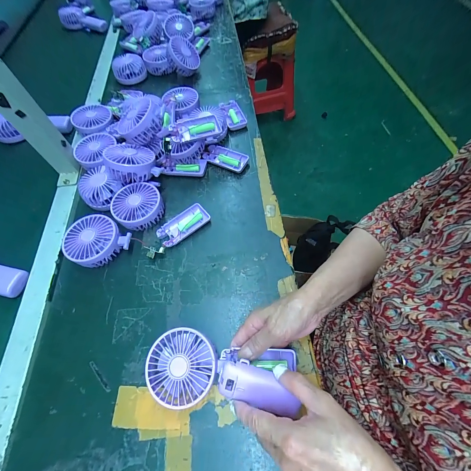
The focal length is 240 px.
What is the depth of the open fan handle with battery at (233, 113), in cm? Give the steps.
Edges: (228, 101), (240, 129)
True size: about 7.2 cm
Size in pixels = sqrt((240 - 228)^2 + (129 - 101)^2) = 30 px
Depth = focal length * true size / size in pixels = 240 * 7.2 / 30 = 57.6 cm
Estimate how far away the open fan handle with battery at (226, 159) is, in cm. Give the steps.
Edges: (207, 150), (246, 165)
True size: about 8.7 cm
Size in pixels = sqrt((246 - 207)^2 + (165 - 150)^2) = 42 px
Depth = focal length * true size / size in pixels = 240 * 8.7 / 42 = 49.7 cm
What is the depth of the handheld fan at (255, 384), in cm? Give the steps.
Edges: (145, 360), (295, 370)
True size: about 18.0 cm
Size in pixels = sqrt((295 - 145)^2 + (370 - 360)^2) = 150 px
Depth = focal length * true size / size in pixels = 240 * 18.0 / 150 = 28.8 cm
